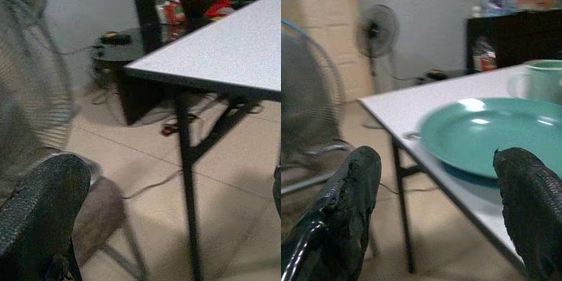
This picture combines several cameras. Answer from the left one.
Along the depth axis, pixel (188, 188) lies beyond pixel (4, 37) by 14.8 centimeters.
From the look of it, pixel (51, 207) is 7.2 centimeters from the camera.
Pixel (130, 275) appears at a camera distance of 90.1 centimeters.
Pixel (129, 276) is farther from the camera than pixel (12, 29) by 37.3 centimeters.
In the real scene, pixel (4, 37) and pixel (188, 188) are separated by 47.1 centimeters, point to point.
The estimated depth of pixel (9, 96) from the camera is 53.8 centimeters.
